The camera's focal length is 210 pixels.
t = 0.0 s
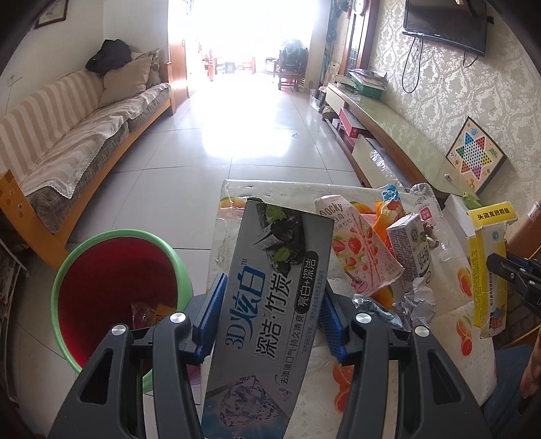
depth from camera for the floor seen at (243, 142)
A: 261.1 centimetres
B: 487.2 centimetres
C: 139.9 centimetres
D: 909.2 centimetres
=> C
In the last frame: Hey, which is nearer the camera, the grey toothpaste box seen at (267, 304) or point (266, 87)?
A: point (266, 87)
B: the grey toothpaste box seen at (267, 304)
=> B
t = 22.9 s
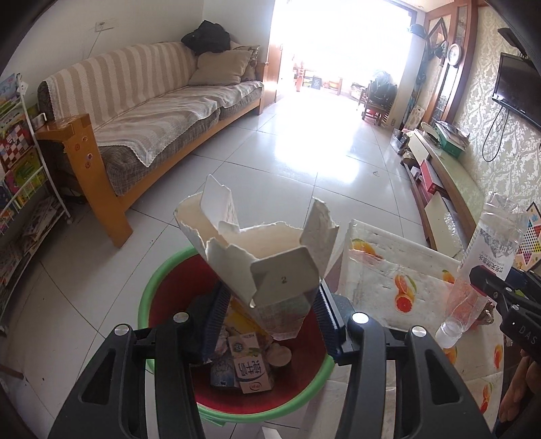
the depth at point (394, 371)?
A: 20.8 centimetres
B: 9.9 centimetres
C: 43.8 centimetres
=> A
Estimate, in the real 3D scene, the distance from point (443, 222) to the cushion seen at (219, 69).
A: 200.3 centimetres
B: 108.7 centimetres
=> A
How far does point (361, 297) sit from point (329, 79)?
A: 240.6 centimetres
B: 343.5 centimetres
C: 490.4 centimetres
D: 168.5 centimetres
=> C
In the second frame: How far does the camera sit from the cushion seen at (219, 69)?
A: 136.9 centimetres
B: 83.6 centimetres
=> A
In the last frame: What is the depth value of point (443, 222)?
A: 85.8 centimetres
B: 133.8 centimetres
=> A
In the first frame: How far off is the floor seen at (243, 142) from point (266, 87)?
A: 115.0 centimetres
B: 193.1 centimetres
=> B
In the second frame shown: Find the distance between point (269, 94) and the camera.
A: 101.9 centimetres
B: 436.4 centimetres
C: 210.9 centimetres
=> C
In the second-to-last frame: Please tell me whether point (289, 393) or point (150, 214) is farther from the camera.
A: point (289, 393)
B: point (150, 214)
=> B
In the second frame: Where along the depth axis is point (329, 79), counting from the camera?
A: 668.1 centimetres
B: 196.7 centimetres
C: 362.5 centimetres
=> C
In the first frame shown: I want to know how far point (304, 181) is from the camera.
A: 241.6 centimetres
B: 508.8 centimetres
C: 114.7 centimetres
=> C
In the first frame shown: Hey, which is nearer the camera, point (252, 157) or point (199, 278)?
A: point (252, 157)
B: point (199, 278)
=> B
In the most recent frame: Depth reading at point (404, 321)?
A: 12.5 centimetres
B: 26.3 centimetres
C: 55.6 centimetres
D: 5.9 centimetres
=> B
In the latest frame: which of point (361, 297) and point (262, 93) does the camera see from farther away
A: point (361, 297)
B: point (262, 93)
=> B
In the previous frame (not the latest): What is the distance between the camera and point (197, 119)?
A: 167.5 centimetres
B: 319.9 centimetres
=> A
